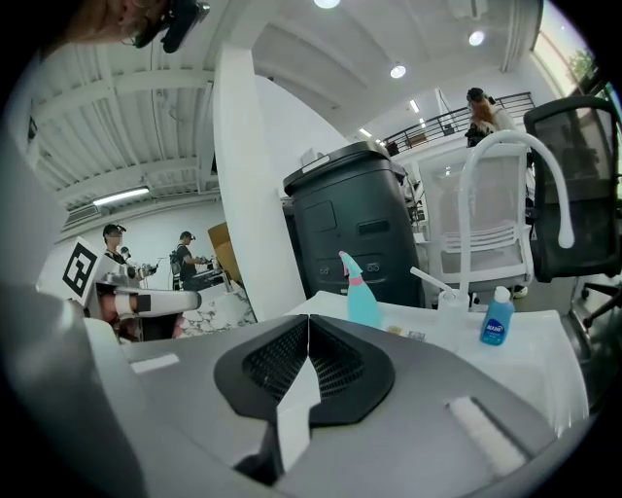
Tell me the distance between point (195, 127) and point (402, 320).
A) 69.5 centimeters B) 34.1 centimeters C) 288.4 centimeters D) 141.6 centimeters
C
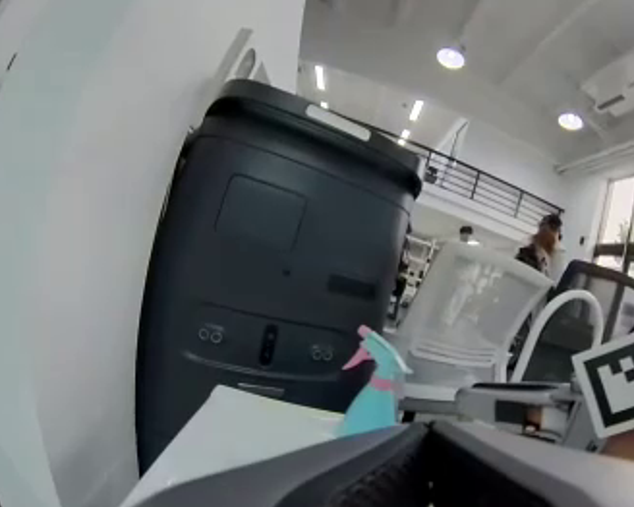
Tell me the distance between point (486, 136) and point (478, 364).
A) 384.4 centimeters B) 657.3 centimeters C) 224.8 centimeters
B
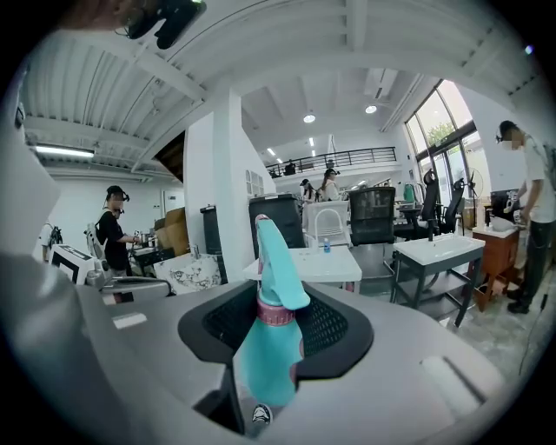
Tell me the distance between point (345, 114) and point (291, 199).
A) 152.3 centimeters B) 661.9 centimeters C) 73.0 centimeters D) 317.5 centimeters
B
